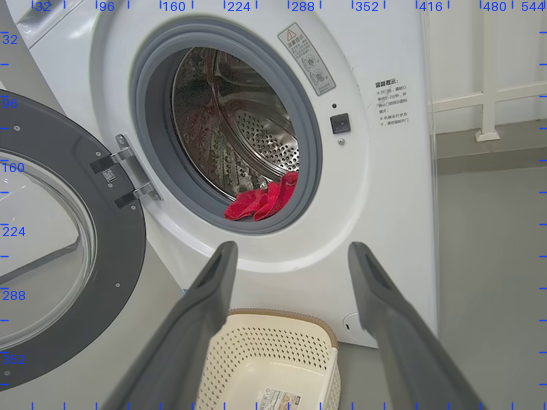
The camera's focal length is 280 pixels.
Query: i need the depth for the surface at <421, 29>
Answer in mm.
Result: 240
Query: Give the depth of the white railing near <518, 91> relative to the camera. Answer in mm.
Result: 811
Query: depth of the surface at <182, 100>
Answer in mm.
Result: 564
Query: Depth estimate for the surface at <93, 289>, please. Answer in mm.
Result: 483
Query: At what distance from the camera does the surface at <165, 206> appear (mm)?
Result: 571
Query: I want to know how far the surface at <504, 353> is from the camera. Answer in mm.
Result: 450
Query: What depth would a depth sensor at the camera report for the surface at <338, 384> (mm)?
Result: 445
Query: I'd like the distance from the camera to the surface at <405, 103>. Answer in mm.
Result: 275
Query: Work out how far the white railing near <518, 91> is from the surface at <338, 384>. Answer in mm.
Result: 987
